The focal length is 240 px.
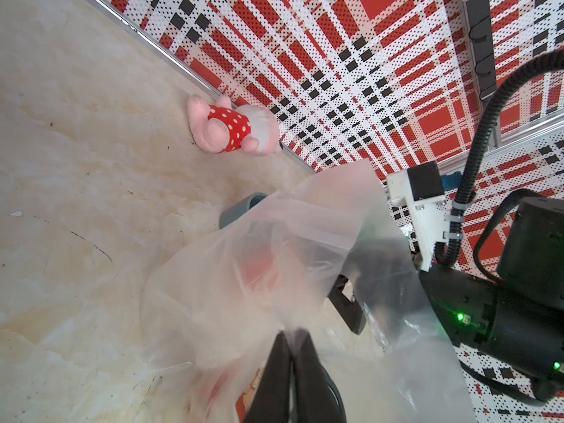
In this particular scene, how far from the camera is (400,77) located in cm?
52.3

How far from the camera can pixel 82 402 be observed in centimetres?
21.9

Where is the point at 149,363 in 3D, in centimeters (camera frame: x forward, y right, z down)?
(26.4, -14.3, 15.3)

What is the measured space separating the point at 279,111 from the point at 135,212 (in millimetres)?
430

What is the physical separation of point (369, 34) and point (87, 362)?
616 mm

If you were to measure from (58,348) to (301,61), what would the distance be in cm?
55.5

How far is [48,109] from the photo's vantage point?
0.890 ft

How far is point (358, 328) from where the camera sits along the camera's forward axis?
0.653ft

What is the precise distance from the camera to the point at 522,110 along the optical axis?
1.918ft

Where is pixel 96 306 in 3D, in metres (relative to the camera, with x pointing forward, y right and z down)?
(0.247, -0.186, 0.090)

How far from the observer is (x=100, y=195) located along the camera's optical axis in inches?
11.09

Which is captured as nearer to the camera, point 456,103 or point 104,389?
point 104,389

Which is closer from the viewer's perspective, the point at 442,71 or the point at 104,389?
the point at 104,389

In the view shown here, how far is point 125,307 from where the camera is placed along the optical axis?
0.265 meters

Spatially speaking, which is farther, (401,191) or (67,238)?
(67,238)

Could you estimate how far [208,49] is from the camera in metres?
0.481

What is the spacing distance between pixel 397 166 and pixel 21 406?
0.877 metres

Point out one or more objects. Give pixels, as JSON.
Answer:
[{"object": "film", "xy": [260, 263]}]
